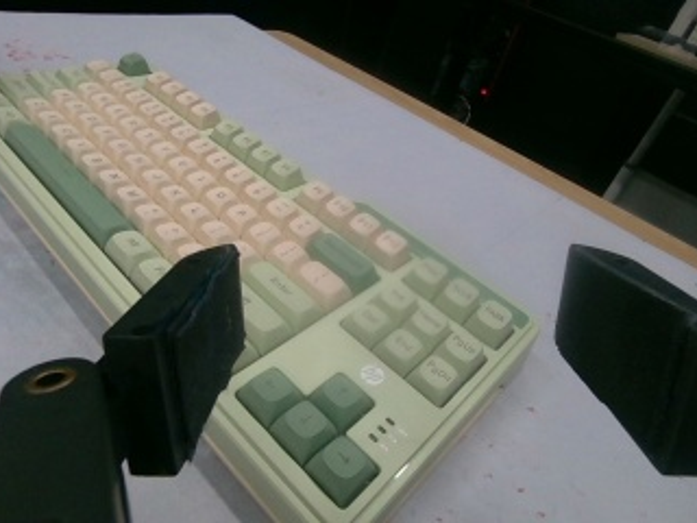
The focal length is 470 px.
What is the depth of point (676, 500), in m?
0.21
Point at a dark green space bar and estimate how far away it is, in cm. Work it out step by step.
Location: (70, 188)
Edges: (51, 193), (77, 170)
Size in the image = √((77 − 51)² + (193 − 170)²) = 35 px
True size ≈ 1.8 cm
Depth = focal length × true size ÷ size in the image = 470 × 1.8 ÷ 35 = 24.2 cm
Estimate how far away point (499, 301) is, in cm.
24.5
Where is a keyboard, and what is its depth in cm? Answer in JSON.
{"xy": [388, 343], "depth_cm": 20.3}
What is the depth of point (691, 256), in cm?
44.5
